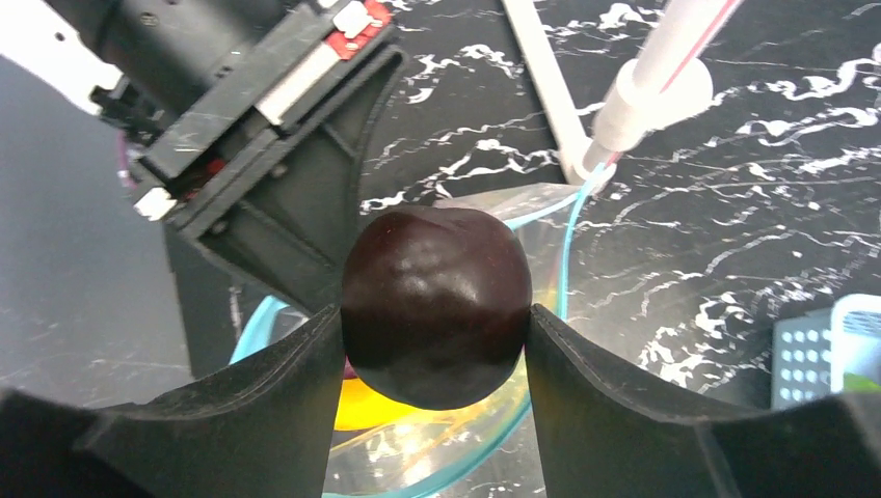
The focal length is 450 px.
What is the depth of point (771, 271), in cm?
39.3
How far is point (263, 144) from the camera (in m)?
0.143
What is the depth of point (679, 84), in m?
0.252
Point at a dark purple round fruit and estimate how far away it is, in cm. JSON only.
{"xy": [435, 272], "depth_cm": 12.3}
